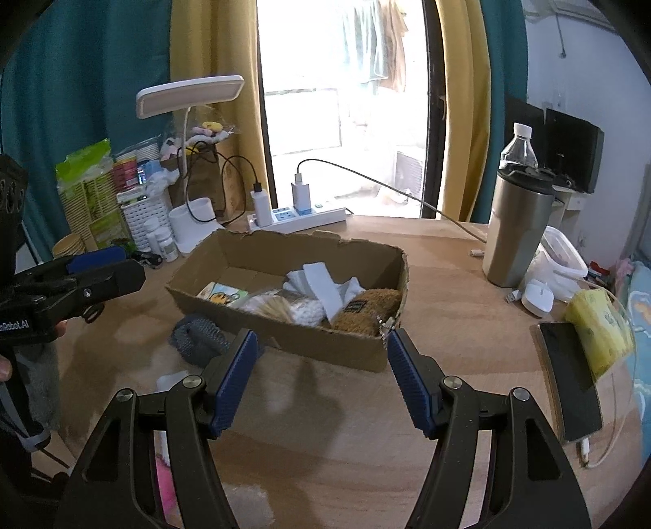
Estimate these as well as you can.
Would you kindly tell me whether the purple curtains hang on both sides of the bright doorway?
Curtains do hang on both sides, but they are teal and yellow rather than purple.
Depth of the grey cloth at column 199, row 335 from the viewer?
Around 0.233m.
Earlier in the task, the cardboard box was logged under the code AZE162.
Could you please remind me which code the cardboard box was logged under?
Code AZE162
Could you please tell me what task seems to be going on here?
Someone seems to be using a two-jawed gripper to sort or tidy items on a cluttered desk, perhaps with the cardboard box.
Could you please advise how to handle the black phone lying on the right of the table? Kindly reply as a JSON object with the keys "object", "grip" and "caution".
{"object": "black phone", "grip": "hold it gently by its two long edges", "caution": "avoid pressing on the screen or tugging any cable nearby"}
